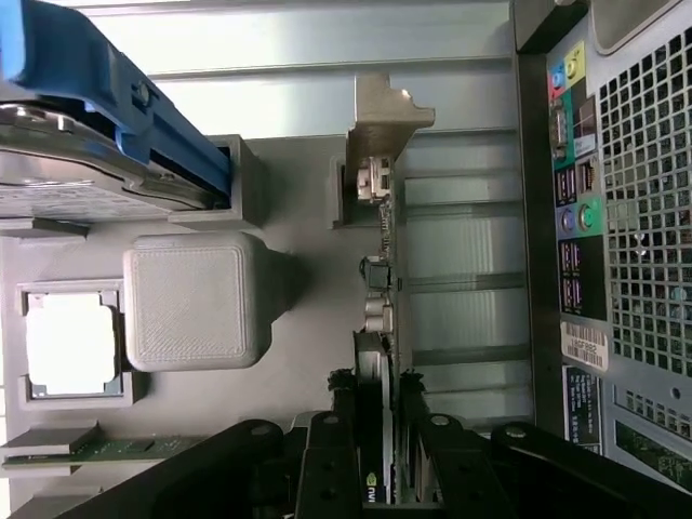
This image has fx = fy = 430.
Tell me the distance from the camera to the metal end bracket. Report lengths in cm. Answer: Approximately 11.6 cm.
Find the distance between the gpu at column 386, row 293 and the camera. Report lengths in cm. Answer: Approximately 15.1 cm.
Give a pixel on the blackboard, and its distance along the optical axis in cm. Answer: Can't see any blackboard.
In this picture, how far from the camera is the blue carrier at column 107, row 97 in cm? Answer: Approximately 8.5 cm.
